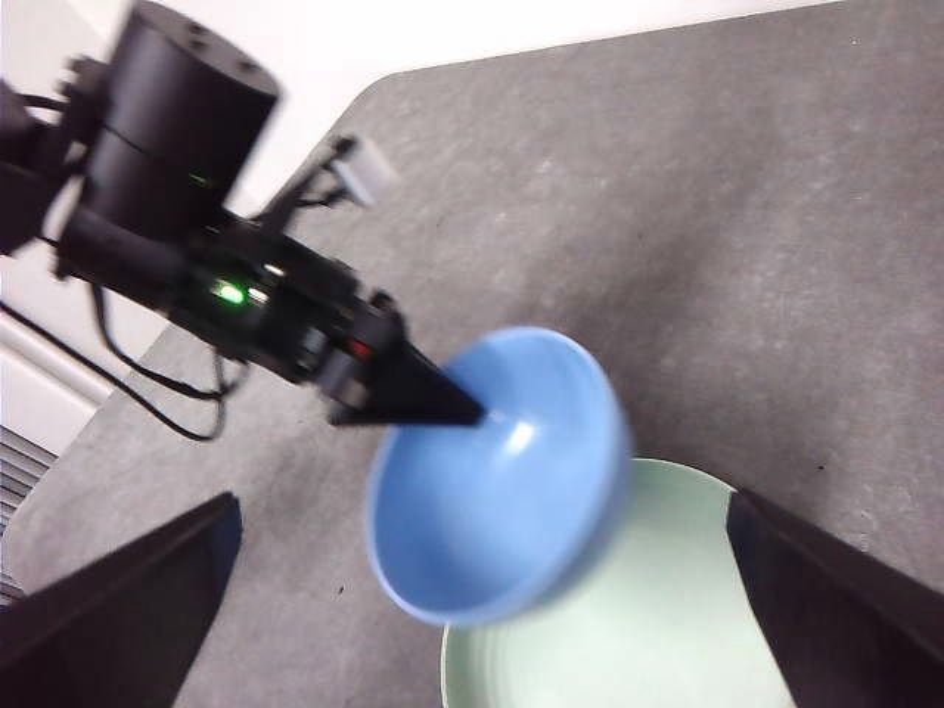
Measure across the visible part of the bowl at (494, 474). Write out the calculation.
Real size ≈ 13.9 cm
Edge pixels: (399, 605), (596, 363)
Size in pixels = √((596 - 399)² + (605 - 363)²) = 312 px
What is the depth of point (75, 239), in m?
0.28
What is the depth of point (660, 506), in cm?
39.1
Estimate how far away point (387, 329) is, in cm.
30.9
